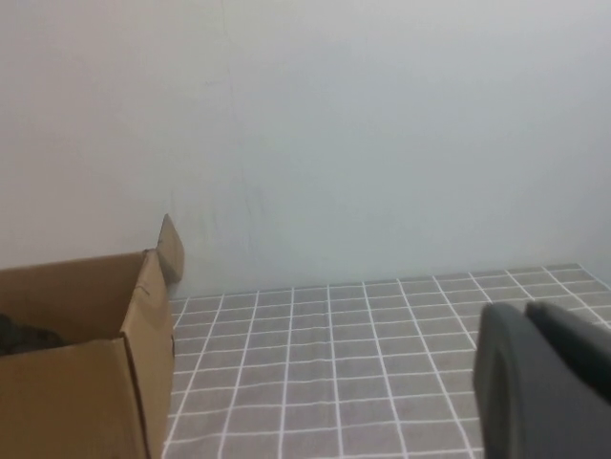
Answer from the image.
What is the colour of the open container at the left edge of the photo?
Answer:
Brown
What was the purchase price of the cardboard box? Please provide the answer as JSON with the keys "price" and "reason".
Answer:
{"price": null, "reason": "The price cannot be determined from the photo."}
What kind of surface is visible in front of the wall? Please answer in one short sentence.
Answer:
It is a tiled surface with pale grout lines.
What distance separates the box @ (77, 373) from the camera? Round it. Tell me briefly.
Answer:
The box @ (77, 373) sits 0.39 m from the camera.
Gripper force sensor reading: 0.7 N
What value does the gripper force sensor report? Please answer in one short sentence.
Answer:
The gripper force sensor reports 0.7 N.
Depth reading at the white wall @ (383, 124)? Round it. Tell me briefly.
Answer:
The white wall @ (383, 124) is at a depth of 0.71 m.
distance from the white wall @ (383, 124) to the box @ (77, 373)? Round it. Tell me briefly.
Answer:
The white wall @ (383, 124) and the box @ (77, 373) sit about 0.46 m from each other.
